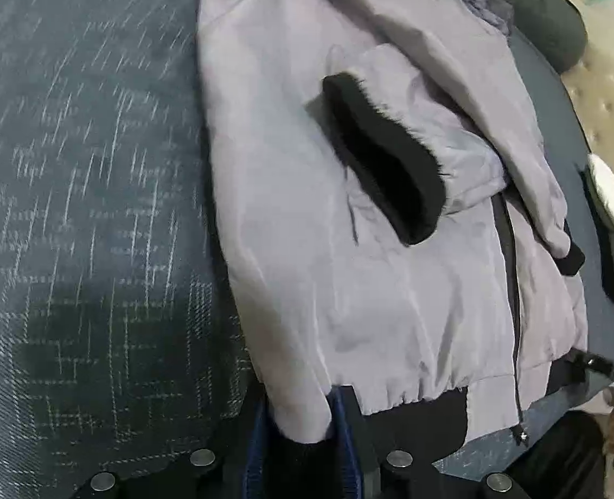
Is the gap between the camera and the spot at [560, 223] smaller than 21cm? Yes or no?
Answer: No
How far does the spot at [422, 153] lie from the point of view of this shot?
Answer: Around 16.2cm
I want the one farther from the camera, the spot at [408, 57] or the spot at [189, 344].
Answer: The spot at [408, 57]
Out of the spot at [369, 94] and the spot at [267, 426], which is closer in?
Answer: The spot at [267, 426]
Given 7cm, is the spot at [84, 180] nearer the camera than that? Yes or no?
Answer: No
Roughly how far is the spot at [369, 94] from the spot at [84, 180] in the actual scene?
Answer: Around 14.5cm
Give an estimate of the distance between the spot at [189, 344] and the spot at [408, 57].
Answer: Around 24.4cm
